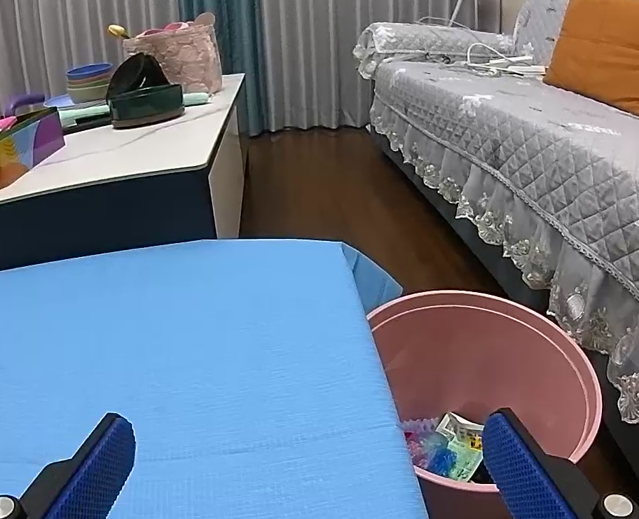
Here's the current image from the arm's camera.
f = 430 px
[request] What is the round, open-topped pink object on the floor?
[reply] It is a plastic bin with some small wrappers or packets inside.
[request] Identify whichever of the blue-cloth tabletop located at <111, 344> and the point at <483, 176> lies farther from the camera.
[reply] Measured from the camera, the farther of the blue-cloth tabletop located at <111, 344> and the point at <483, 176> is the point at <483, 176>.
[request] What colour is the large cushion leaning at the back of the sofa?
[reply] The cushion is orange-brown.
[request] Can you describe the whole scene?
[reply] This is a living room with a dark wood floor, grey curtains and a sofa draped in a quilted, lace-trimmed cover. A cloth-covered table is in the foreground with a bin beside it, and a low white-topped cabinet behind holds a basket, stacked bowls and other items. The two fingers of a gripper show at the bottom of the view.
